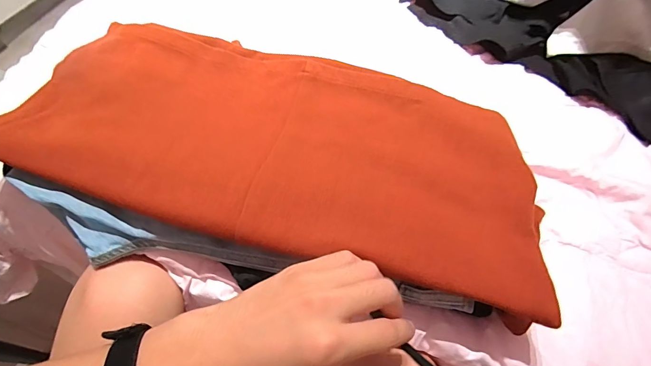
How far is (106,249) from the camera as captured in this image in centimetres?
31.7

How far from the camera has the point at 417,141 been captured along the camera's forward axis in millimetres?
364

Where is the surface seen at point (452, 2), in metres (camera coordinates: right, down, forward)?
(0.193, -0.275, 0.566)

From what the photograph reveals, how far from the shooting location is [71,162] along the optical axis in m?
0.312

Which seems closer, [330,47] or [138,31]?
[138,31]

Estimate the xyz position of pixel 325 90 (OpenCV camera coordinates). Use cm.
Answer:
(0.0, -9.9, 38.8)

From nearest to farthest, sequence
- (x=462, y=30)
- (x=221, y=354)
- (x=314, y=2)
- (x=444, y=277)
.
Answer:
(x=221, y=354) → (x=444, y=277) → (x=462, y=30) → (x=314, y=2)

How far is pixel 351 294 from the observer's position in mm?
229

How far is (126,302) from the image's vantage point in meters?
0.312

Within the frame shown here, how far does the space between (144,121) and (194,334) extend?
0.784 ft

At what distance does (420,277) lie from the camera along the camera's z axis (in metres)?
0.269

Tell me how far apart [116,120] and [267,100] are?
159 millimetres

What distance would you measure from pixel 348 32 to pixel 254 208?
39.6 cm

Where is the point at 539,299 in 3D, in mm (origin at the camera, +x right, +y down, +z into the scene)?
(154, 85, 268)

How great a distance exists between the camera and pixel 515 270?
0.281 meters

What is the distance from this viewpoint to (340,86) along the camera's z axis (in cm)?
39.1

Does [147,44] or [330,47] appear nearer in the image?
[147,44]

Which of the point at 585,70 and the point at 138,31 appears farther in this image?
the point at 585,70

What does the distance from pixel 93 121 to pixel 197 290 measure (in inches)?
8.03

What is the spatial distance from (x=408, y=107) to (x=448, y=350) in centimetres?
23.5

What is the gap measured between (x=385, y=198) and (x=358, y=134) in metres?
0.082

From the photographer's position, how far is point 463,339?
0.999 ft

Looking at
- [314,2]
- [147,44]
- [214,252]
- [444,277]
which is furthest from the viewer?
[314,2]
